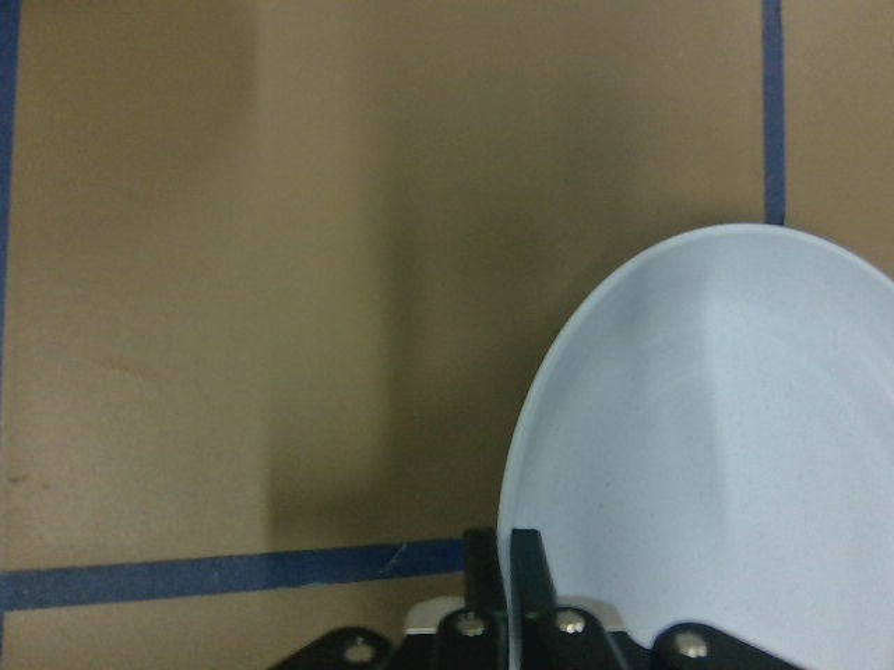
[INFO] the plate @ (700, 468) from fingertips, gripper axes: right by 70 mm / up by 8 mm / forward by 57 mm
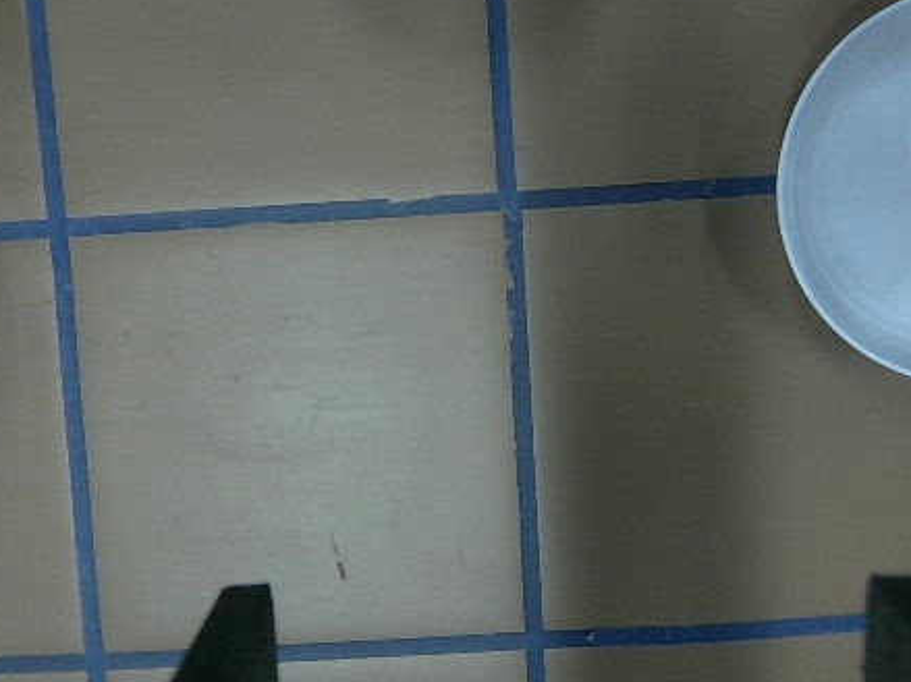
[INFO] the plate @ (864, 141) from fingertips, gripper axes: right by 178 mm / up by 77 mm / forward by 349 mm
